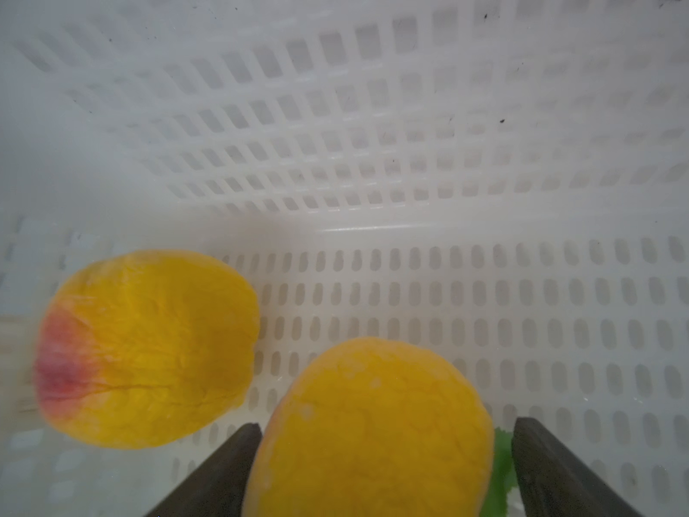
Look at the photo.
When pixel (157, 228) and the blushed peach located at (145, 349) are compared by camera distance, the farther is pixel (157, 228).
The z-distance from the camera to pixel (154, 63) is 9.5 centimetres.
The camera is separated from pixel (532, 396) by 11.1 centimetres.
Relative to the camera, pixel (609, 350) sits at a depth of 10.8 centimetres.
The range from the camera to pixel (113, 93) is 10.6 centimetres.
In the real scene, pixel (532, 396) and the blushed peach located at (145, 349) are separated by 14.4 centimetres, point to point.
